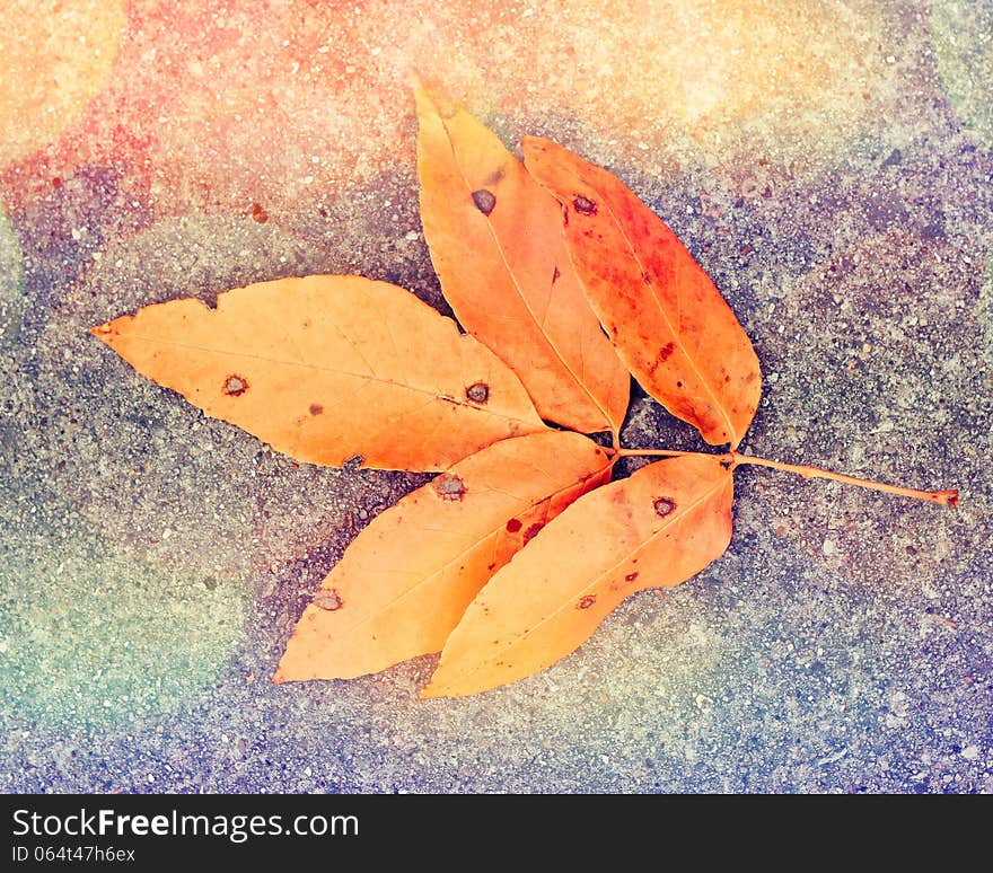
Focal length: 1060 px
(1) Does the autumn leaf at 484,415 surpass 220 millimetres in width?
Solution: no
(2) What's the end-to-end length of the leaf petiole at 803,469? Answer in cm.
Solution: close to 8.7 centimetres
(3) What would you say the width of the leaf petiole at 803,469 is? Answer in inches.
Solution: Somewhere near 0.1 inches.
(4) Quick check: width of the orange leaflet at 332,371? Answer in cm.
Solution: Best guess: 4.5 centimetres.
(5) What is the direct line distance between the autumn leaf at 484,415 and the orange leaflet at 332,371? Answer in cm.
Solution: About 3.7 centimetres.
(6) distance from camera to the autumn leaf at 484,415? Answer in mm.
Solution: Roughly 252 millimetres.
